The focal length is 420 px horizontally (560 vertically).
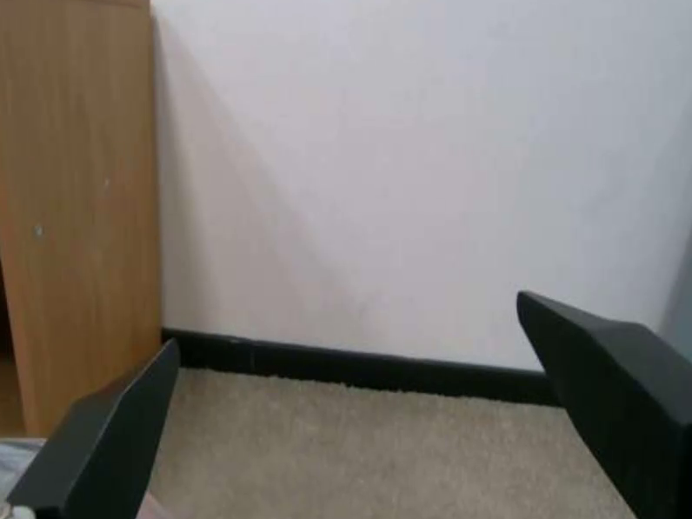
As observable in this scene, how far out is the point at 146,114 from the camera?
567 millimetres

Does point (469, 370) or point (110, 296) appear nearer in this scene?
point (110, 296)

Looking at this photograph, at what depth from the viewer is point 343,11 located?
1.894ft

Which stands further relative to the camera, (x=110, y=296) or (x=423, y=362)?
(x=423, y=362)

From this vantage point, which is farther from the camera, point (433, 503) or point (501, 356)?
point (501, 356)

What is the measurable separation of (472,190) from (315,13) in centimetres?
30.2

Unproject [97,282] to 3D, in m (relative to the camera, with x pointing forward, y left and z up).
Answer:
(0.461, 0.281, -0.019)

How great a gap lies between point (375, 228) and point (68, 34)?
437 mm

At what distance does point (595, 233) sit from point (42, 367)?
0.747 m

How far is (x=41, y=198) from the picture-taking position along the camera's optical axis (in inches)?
13.79

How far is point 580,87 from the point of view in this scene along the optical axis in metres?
0.620

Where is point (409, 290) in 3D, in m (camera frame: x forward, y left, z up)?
(0.698, -0.103, -0.039)

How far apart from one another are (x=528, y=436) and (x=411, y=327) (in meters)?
0.229

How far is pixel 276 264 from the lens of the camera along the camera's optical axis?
674 mm

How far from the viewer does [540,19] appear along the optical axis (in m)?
0.592

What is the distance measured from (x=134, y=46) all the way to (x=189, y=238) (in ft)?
0.747

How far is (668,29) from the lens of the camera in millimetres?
604

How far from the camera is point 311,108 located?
611 mm

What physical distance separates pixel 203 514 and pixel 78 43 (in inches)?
16.73

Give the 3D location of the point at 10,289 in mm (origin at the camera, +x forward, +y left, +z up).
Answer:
(328, 275, -19)

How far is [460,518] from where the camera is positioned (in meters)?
0.571
